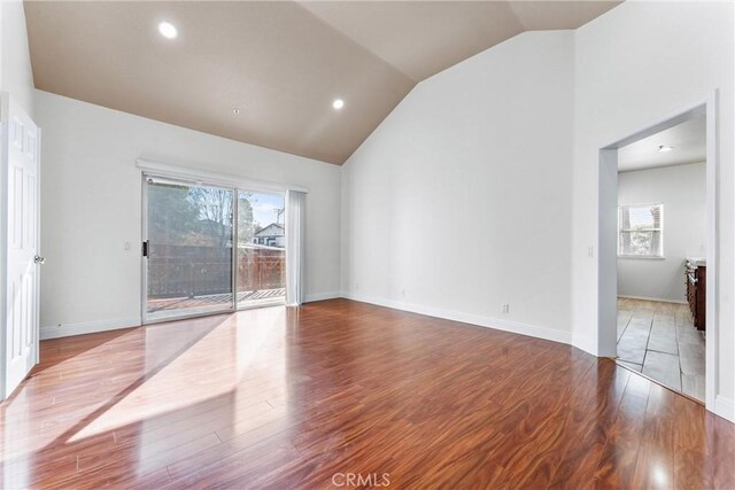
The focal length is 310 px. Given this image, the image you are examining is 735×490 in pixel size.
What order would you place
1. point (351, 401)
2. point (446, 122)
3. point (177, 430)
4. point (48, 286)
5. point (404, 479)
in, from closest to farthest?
point (404, 479)
point (177, 430)
point (351, 401)
point (48, 286)
point (446, 122)

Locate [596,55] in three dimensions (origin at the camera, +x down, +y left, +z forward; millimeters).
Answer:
(-1973, -2386, 3244)

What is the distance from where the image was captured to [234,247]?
5223mm

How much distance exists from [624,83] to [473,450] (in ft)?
11.2

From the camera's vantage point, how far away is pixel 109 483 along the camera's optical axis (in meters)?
1.47

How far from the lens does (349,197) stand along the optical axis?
6766 millimetres

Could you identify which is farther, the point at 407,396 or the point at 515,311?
the point at 515,311

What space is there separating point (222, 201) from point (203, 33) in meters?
2.40

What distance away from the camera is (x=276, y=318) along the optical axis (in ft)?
16.0

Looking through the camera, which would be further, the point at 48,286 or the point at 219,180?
the point at 219,180

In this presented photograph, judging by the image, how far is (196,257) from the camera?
4871 millimetres

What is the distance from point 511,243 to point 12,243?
491 centimetres

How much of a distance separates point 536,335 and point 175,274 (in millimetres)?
5090

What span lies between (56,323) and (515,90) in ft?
20.9

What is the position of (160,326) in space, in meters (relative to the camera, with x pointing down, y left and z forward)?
(1.12, 2.85, 4.29)

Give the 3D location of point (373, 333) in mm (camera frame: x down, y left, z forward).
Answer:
(1159, -83, 4082)

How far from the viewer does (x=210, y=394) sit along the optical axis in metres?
2.40

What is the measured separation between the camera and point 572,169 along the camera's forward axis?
360 cm

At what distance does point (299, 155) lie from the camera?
6.05m

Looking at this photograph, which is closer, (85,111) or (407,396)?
(407,396)

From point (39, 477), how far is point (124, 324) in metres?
3.12

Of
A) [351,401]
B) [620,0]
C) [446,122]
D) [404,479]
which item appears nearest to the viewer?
[404,479]

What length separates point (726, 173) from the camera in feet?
6.81
